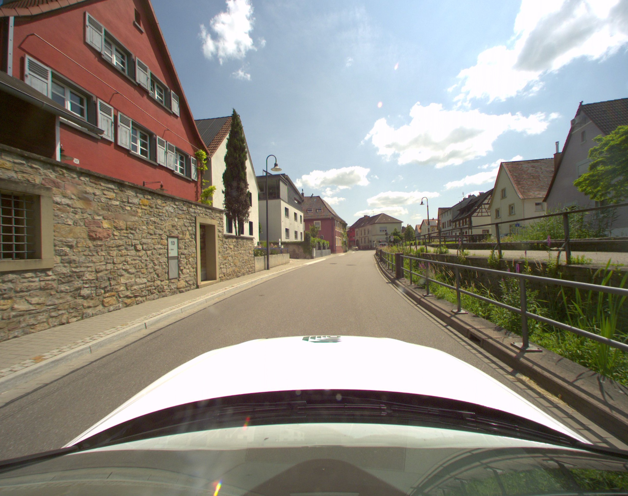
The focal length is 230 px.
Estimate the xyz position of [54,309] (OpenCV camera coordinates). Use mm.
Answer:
(-4622, 1082, 4120)

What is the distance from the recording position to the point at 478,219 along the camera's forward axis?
157 feet

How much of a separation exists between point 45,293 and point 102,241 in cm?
131

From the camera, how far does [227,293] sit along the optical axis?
775 cm

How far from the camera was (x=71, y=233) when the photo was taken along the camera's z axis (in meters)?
4.40

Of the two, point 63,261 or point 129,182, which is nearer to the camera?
point 63,261

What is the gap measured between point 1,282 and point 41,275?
1.54 ft

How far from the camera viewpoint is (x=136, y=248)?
5779mm

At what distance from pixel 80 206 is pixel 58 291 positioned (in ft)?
5.30

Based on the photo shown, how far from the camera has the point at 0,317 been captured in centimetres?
347

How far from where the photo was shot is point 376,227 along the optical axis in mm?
77799

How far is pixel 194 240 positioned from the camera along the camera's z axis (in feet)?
25.9

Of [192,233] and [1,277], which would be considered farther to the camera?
[192,233]

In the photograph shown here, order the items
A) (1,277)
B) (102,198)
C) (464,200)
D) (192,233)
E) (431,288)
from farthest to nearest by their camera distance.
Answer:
(464,200) > (192,233) > (431,288) > (102,198) > (1,277)

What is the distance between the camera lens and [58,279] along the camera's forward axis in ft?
13.7

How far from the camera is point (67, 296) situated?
4331 millimetres

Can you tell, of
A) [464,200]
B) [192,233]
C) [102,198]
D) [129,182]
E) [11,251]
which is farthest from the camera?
[464,200]

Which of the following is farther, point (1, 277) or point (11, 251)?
point (11, 251)

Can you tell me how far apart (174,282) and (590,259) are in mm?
9786

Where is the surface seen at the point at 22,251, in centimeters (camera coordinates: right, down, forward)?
(-507, 9, 402)

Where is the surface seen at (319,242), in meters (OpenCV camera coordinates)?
(0.10, -0.56, 33.09)

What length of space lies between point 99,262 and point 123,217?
114 cm

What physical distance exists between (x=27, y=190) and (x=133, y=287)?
8.63 ft
